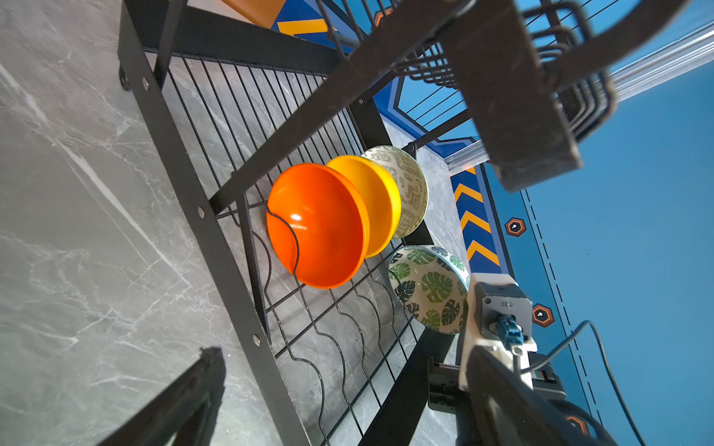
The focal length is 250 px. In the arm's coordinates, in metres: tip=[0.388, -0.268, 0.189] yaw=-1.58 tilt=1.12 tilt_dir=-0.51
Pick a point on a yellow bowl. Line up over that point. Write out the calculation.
Yellow bowl: pixel (375, 184)
Spot straight below the gripper: (204, 352)
Offset right in the picture ≈ 0.094 m
Offset up in the picture ≈ 0.142 m
Picture right, in the arm's axes = (cos(yaw), sin(yaw)) = (cos(-1.58), sin(-1.58)) = (-0.009, -1.000)
Picture up, in the arm's axes = (-sin(yaw), cos(yaw)) = (1.000, -0.009)
Move = offset right × picture right + offset up × picture up = 0.094 × (-0.009, -1.000) + 0.142 × (1.000, -0.009) = (0.141, -0.095) m
Goal = tip + move = (0.388, -0.268) + (0.141, -0.095) = (0.529, -0.363) m
Distance to move = √(0.141² + (-0.095)²) = 0.170 m
Lined up already (within 0.02 m)? 0.170 ≥ 0.02, so no
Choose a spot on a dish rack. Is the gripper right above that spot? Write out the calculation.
Dish rack: pixel (254, 101)
Spot straight below the gripper: (204, 352)
Offset right in the picture ≈ -0.004 m
Offset up in the picture ≈ 0.257 m
Picture right, in the arm's axes = (cos(yaw), sin(yaw)) = (cos(-1.58), sin(-1.58)) = (-0.009, -1.000)
Picture up, in the arm's axes = (-sin(yaw), cos(yaw)) = (1.000, -0.009)
Move = offset right × picture right + offset up × picture up = -0.004 × (-0.009, -1.000) + 0.257 × (1.000, -0.009) = (0.257, 0.002) m
Goal = tip + move = (0.388, -0.268) + (0.257, 0.002) = (0.645, -0.266) m
Distance to move = √(0.257² + 0.002²) = 0.257 m
Lined up (within 0.02 m)? 0.257 ≥ 0.02, so no
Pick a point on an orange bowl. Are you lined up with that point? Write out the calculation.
Orange bowl: pixel (313, 199)
Spot straight below the gripper: (204, 352)
Offset right in the picture ≈ 0.052 m
Offset up in the picture ≈ 0.128 m
Picture right, in the arm's axes = (cos(yaw), sin(yaw)) = (cos(-1.58), sin(-1.58)) = (-0.009, -1.000)
Picture up, in the arm's axes = (-sin(yaw), cos(yaw)) = (1.000, -0.009)
Move = offset right × picture right + offset up × picture up = 0.052 × (-0.009, -1.000) + 0.128 × (1.000, -0.009) = (0.128, -0.053) m
Goal = tip + move = (0.388, -0.268) + (0.128, -0.053) = (0.516, -0.321) m
Distance to move = √(0.128² + (-0.053)²) = 0.139 m
Lined up (within 0.02 m)? 0.139 ≥ 0.02, so no
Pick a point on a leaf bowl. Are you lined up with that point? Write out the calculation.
Leaf bowl: pixel (427, 277)
Spot straight below the gripper: (204, 352)
Offset right in the picture ≈ 0.244 m
Offset up in the picture ≈ 0.083 m
Picture right, in the arm's axes = (cos(yaw), sin(yaw)) = (cos(-1.58), sin(-1.58)) = (-0.009, -1.000)
Picture up, in the arm's axes = (-sin(yaw), cos(yaw)) = (1.000, -0.009)
Move = offset right × picture right + offset up × picture up = 0.244 × (-0.009, -1.000) + 0.083 × (1.000, -0.009) = (0.081, -0.245) m
Goal = tip + move = (0.388, -0.268) + (0.081, -0.245) = (0.469, -0.513) m
Distance to move = √(0.081² + (-0.245)²) = 0.258 m
Lined up (within 0.02 m)? 0.258 ≥ 0.02, so no
